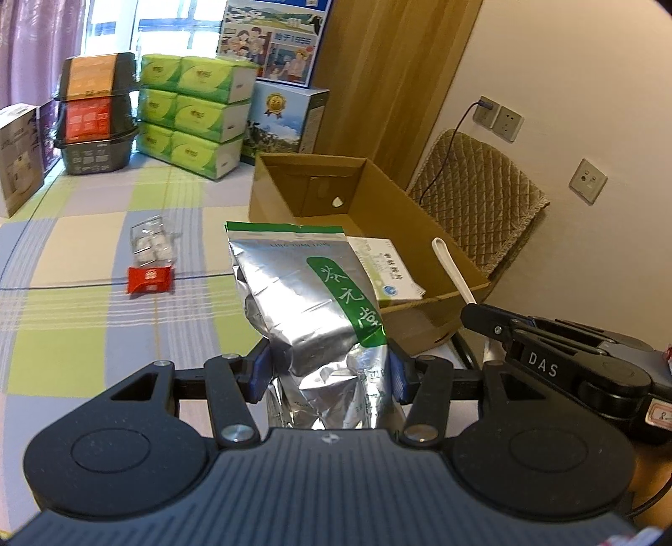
(1) What's the z-distance of the crinkled silver foil pouch @ <311, 303> from the camera?
(a) 14cm
(b) 24cm
Solution: a
(2) What's the z-distance of pixel <384, 215> from the camera?
(a) 54cm
(b) 37cm
Solution: a
(3) What's the z-distance of pixel <250, 107> from the camera?
(a) 32cm
(b) 59cm
Solution: b
(4) What's the z-distance of pixel <587, 368> from the camera?
(a) 16cm
(b) 9cm
Solution: b
(5) What's the z-distance of pixel <288, 44> from the camera?
(a) 54cm
(b) 27cm
(c) 107cm
Solution: a
(6) What's the z-distance of pixel <356, 318> from the camera?
(a) 48cm
(b) 14cm
(c) 25cm
Solution: b
(7) Camera-to-pixel <385, 155> range?
(a) 99cm
(b) 165cm
(c) 59cm
Solution: a
